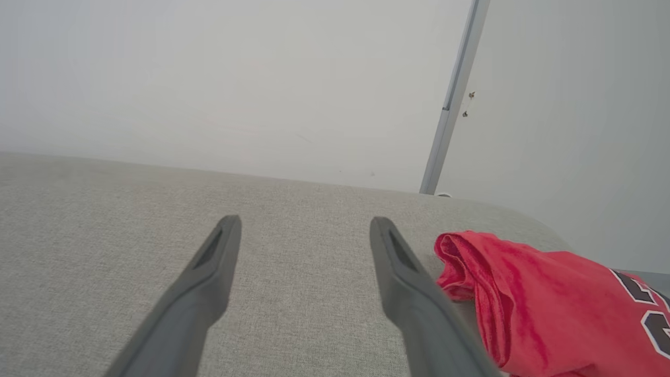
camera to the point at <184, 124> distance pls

approx. 58.9 cm

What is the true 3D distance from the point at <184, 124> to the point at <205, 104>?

approx. 5.7 cm

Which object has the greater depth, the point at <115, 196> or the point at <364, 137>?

the point at <364, 137>

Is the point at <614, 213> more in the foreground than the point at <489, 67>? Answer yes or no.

no

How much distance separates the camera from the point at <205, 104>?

approx. 57.7 cm

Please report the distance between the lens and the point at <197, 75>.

approx. 55.4 cm

